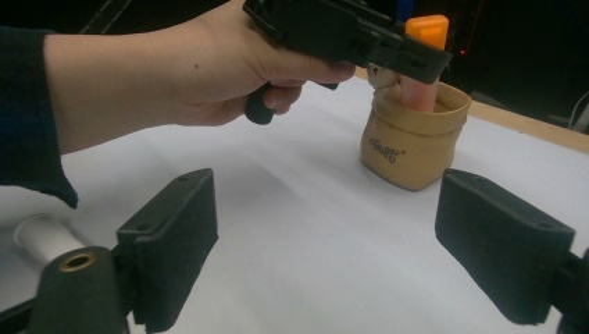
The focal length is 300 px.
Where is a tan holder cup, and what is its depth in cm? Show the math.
Pixel: (410, 137)
Edges: (369, 119), (455, 145)
Size in pixels = sqrt((455 - 369)^2 + (145 - 119)^2) = 90 px
True size: about 7.5 cm
Depth = focal length * true size / size in pixels = 300 * 7.5 / 90 = 25.0 cm
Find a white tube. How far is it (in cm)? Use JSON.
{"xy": [42, 235], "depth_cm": 20.4}
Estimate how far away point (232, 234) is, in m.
0.232
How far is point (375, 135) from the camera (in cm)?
26.9
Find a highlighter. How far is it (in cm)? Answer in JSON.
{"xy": [425, 28], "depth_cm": 20.8}
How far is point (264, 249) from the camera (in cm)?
22.0
